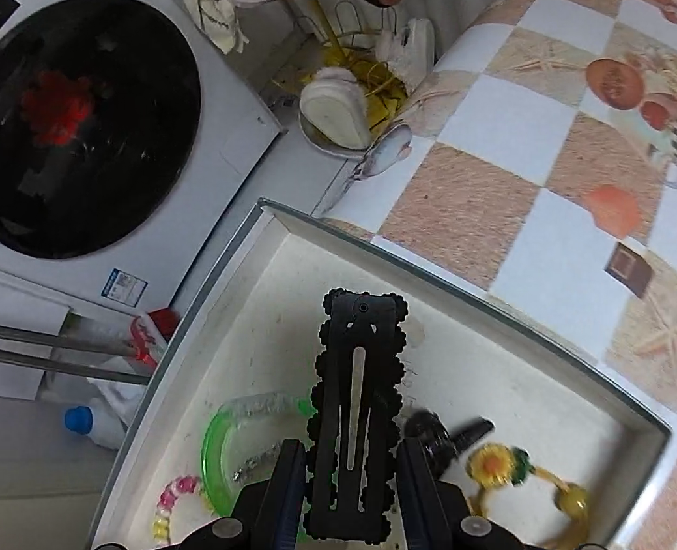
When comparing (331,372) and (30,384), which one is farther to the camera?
(30,384)

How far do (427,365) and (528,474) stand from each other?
0.216 ft

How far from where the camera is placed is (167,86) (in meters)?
0.67

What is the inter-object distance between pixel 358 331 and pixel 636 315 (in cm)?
13.6

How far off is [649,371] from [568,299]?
2.11 inches

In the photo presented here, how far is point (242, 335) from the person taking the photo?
21.1 cm

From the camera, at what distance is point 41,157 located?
0.52 m

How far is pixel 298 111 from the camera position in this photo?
105.7 centimetres

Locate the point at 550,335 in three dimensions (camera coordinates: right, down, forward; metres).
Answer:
(0.097, 0.024, 0.163)

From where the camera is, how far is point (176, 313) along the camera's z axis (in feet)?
3.09

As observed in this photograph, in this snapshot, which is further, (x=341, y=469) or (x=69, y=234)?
(x=69, y=234)

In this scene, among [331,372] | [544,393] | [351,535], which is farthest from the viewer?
[544,393]

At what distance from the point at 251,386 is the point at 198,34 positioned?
0.76 meters

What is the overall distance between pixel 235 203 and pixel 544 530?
99.2 cm

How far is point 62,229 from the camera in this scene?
2.013 feet

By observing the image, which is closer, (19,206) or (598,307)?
(598,307)

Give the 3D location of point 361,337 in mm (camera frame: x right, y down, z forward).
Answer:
(8, 20, 129)

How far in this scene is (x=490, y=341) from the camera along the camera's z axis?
168mm

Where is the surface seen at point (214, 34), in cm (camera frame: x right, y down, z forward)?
(-23.1, -47.1, 64.2)

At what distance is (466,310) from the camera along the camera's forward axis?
0.521 ft

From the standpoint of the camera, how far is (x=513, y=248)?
0.18 metres

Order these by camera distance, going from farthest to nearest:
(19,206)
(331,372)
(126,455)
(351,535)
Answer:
(19,206)
(126,455)
(331,372)
(351,535)

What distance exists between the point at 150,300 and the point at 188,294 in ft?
0.34
